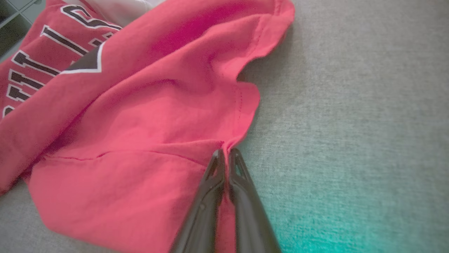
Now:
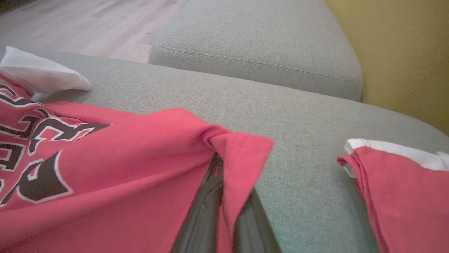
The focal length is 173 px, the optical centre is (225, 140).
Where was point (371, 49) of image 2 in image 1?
out of view
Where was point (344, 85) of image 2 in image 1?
out of view
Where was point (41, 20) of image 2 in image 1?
hidden
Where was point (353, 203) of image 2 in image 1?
out of view
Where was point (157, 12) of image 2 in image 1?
out of view
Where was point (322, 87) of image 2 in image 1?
out of view
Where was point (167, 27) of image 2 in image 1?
out of view
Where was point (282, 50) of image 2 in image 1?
out of view
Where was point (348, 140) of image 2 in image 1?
out of view
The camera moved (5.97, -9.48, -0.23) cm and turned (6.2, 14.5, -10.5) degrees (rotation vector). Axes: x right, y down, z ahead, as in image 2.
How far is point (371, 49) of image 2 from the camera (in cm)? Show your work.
In image 1: out of view, so can't triangulate
Estimated depth ~ 43.0 cm
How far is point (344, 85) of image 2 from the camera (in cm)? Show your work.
In image 1: out of view, so can't triangulate
Estimated depth ~ 39.1 cm
